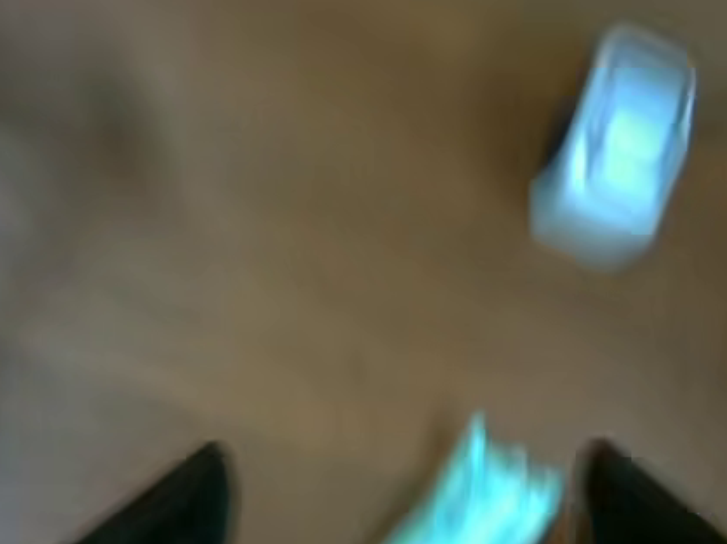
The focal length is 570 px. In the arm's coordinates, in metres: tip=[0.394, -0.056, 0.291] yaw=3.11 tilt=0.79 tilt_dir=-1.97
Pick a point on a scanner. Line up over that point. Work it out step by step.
Scanner: pixel (618, 138)
Spot straight below the gripper: (249, 435)
Offset right in the image ≈ 0.246 m
Offset up in the image ≈ 0.221 m
Image right, in the arm's axes = (cos(yaw), sin(yaw)) = (cos(3.11), sin(3.11)) = (-1.000, 0.032)
Image up, in the arm's axes = (-sin(yaw), cos(yaw)) = (-0.032, -1.000)
Move = offset right × image right + offset up × image up = 0.246 × (-1.000, 0.032) + 0.221 × (-0.032, -1.000) = (-0.253, -0.213) m
New position = tip + move = (0.394, -0.056) + (-0.253, -0.213) = (0.141, -0.269) m
Length of the move = √((-0.253)² + (-0.213)²) = 0.331 m
Lined up to begin with (within 0.02 m)? 0.331 ≥ 0.02, so no
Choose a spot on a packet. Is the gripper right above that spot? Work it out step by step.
Packet: pixel (470, 504)
Spot straight below the gripper: (249, 435)
Offset right in the image ≈ 0.154 m
Offset up in the image ≈ -0.046 m
Image right, in the arm's axes = (cos(yaw), sin(yaw)) = (cos(3.11), sin(3.11)) = (-1.000, 0.032)
Image up, in the arm's axes = (-sin(yaw), cos(yaw)) = (-0.032, -1.000)
Move = offset right × image right + offset up × image up = 0.154 × (-1.000, 0.032) + (-0.046) × (-0.032, -1.000) = (-0.153, 0.051) m
New position = tip + move = (0.394, -0.056) + (-0.153, 0.051) = (0.241, -0.005) m
Length of the move = √((-0.153)² + 0.051²) = 0.161 m
Lined up (within 0.02 m)? 0.161 ≥ 0.02, so no
